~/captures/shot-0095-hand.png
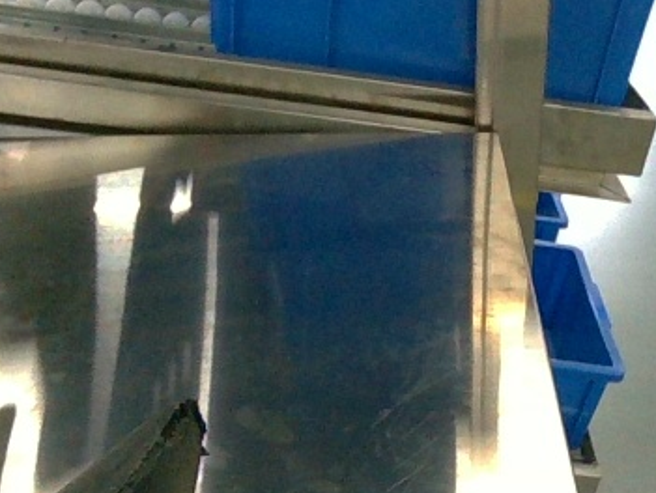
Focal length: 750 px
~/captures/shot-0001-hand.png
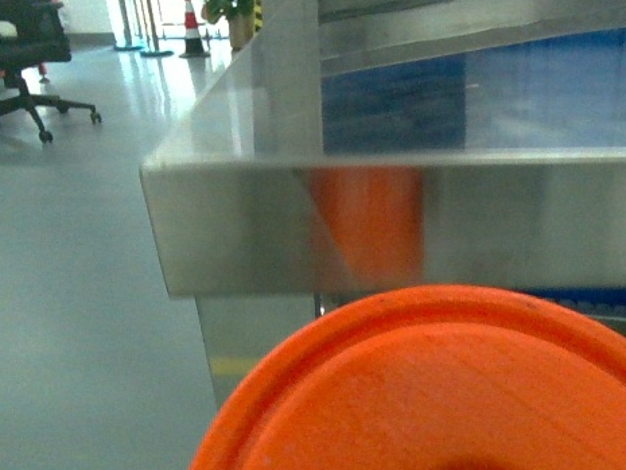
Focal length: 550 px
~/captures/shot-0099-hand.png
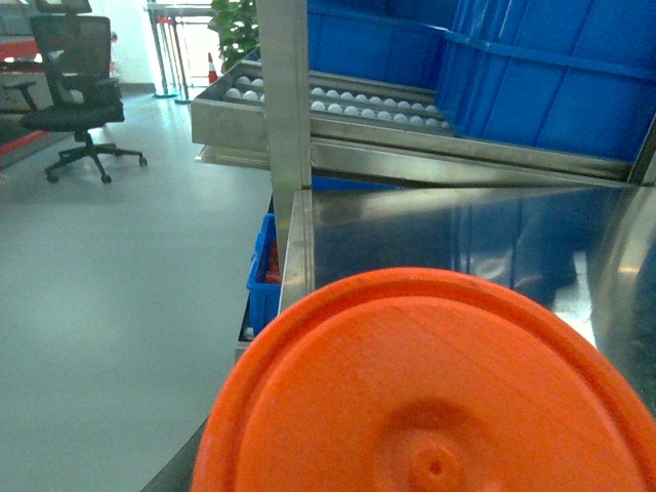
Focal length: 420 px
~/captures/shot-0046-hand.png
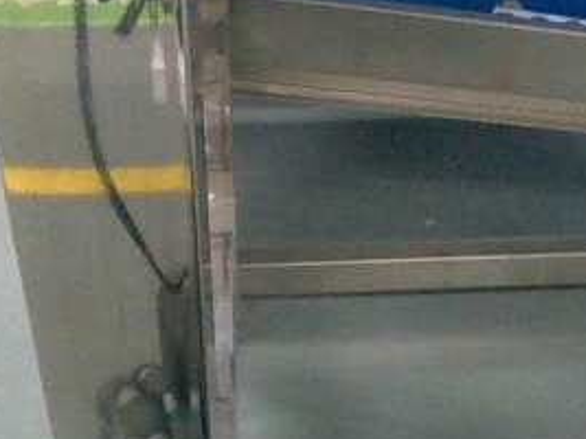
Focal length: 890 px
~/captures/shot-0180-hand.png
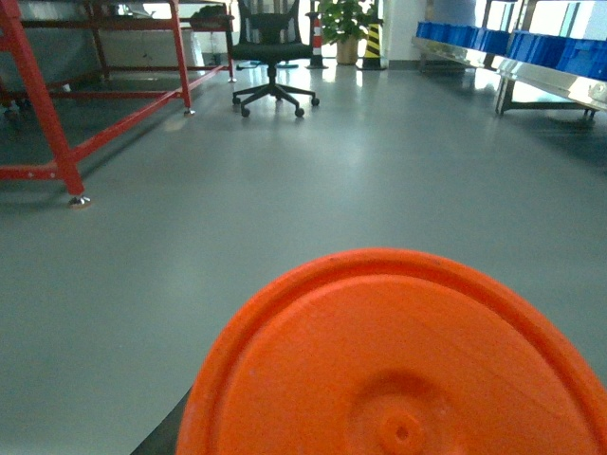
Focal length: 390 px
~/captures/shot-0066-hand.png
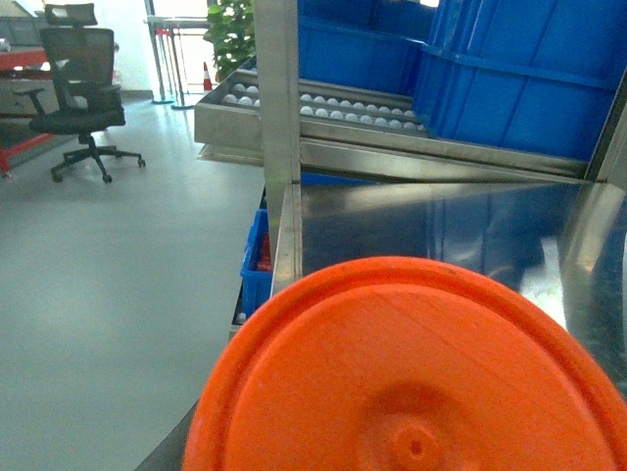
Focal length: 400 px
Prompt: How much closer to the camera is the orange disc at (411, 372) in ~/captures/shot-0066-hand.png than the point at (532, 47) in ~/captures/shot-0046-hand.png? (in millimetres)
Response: 754 millimeters

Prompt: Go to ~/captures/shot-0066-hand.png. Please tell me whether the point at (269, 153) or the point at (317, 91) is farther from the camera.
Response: The point at (317, 91)

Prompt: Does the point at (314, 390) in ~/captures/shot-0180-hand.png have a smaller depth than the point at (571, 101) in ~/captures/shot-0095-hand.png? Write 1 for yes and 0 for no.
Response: 1

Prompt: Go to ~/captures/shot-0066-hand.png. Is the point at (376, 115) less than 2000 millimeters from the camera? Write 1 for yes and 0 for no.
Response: 1

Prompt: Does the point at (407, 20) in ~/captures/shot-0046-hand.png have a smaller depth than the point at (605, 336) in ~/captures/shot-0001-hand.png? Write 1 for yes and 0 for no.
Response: 0

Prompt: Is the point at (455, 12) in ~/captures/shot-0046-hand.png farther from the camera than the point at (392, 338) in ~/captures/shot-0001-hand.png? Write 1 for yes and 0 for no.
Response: 1

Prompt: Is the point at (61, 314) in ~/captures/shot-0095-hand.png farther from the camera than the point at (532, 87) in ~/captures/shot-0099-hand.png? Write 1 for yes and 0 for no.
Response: 0

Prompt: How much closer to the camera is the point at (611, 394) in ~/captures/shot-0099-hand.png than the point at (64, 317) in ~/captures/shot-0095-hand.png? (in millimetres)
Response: 423 millimeters

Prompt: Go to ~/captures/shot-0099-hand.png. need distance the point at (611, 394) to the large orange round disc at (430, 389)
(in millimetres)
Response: 34 millimeters

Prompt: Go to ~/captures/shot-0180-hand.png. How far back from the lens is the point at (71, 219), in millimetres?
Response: 1342 millimeters

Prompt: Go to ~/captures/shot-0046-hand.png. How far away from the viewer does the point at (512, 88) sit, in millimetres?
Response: 860 millimeters

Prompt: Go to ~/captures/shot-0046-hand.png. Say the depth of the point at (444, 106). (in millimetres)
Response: 868 millimeters

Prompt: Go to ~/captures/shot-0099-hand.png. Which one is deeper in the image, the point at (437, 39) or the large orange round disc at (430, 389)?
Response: The point at (437, 39)

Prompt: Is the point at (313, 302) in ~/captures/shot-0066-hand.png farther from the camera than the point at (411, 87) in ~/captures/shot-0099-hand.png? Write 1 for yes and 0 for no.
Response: 0

